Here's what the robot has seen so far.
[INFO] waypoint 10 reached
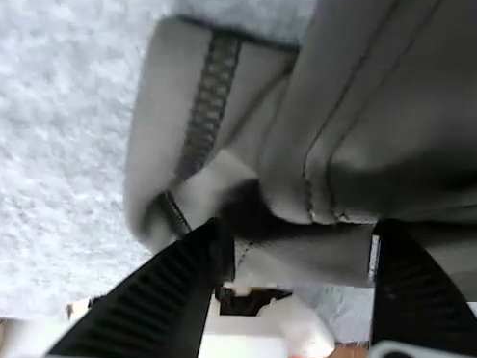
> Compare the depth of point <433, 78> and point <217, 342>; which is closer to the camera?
Point <433, 78>
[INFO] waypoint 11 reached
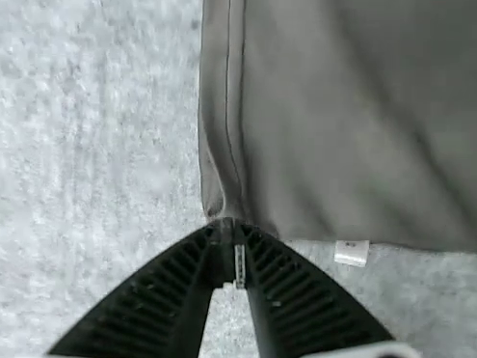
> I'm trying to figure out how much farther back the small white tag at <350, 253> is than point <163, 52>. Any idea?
3.2cm
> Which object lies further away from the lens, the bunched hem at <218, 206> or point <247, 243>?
The bunched hem at <218, 206>
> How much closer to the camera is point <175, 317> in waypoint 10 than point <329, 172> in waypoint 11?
11.2cm
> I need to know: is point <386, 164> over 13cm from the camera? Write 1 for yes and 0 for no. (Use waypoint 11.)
1
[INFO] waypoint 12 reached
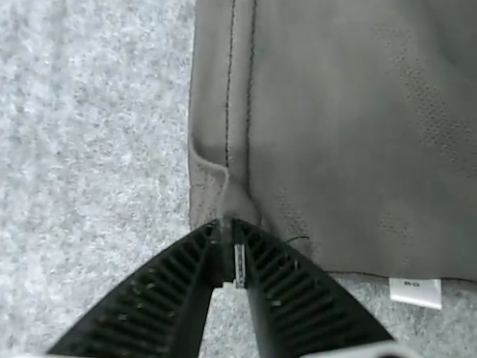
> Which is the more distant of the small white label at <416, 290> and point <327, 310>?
The small white label at <416, 290>
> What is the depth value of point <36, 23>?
14.1cm
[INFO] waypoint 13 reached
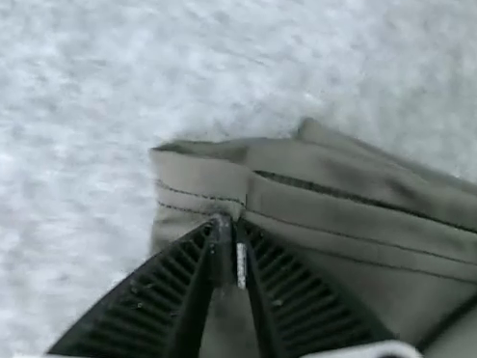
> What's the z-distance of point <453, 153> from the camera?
15.4cm
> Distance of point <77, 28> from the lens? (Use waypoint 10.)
10.0cm
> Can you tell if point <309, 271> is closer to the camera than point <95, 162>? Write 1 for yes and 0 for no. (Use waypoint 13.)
1
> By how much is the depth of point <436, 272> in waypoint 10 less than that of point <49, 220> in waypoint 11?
12.1cm
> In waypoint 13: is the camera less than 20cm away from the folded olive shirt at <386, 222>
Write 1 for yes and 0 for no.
1
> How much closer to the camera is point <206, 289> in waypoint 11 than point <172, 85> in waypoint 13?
2.2cm
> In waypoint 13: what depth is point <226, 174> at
13.7cm
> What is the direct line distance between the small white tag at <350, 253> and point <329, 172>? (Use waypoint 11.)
4.6cm
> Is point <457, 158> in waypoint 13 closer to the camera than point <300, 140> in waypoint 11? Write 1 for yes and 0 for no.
1
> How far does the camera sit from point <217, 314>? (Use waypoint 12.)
15.3cm
